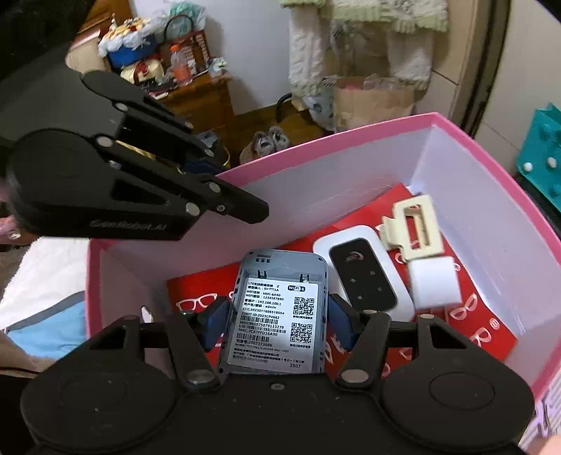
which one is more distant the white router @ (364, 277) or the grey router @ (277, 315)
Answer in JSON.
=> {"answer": "white router"}
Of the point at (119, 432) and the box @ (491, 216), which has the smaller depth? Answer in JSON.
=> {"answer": "point at (119, 432)"}
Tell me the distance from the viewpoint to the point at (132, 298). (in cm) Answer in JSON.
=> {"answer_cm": 16.3}
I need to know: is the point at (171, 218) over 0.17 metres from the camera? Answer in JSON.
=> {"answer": false}
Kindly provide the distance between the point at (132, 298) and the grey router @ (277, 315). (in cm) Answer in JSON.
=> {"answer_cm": 10.8}
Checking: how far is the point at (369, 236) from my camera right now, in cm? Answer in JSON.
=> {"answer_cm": 22.0}
